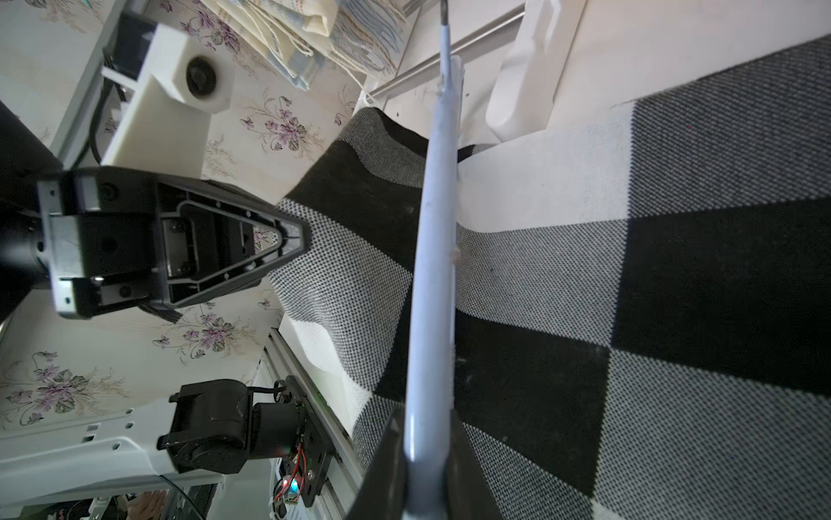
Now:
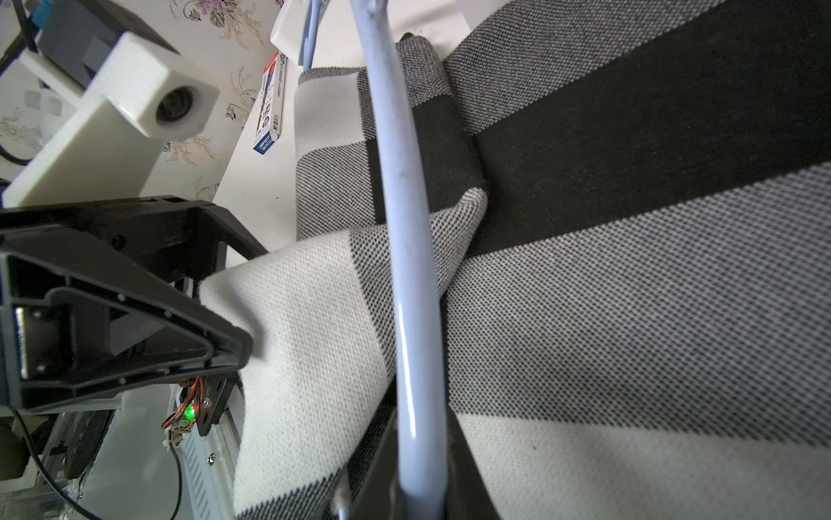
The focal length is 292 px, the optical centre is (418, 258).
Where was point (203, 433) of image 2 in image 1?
[308, 504]
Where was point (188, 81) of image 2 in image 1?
moved
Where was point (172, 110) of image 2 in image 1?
moved
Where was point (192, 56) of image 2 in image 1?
[276, 176]
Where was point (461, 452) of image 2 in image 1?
on the gripper
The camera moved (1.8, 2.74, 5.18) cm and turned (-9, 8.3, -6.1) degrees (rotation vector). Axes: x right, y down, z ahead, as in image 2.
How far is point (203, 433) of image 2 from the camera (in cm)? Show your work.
In image 1: (308, 504)
Lens distortion: small, but non-square pixels can throw off triangulation
Estimated depth ≈ 29.9 cm
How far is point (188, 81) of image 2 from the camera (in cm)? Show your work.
In image 1: it moved, so can't triangulate
Estimated depth ≈ 12.6 cm
